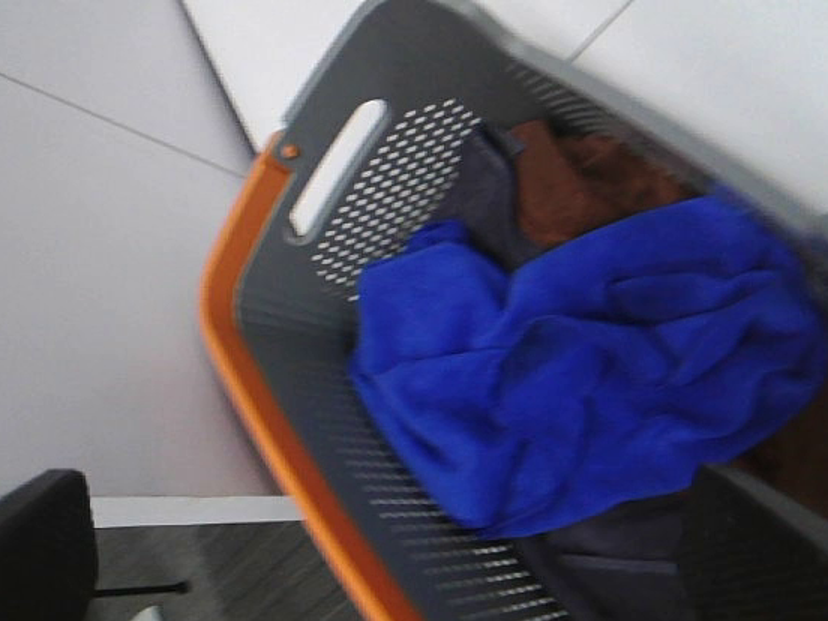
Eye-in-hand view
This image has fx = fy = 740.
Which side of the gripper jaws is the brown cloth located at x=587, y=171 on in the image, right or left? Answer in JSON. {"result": "right"}
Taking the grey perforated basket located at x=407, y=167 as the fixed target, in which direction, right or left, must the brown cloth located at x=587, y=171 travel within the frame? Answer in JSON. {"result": "left"}
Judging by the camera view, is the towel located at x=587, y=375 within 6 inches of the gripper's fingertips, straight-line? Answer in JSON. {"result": false}
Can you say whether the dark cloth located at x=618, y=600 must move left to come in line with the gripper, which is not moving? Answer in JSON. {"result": true}
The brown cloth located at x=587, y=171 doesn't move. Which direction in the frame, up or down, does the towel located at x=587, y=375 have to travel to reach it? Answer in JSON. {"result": "up"}
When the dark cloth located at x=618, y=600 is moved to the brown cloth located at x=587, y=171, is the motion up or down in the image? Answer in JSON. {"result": "up"}
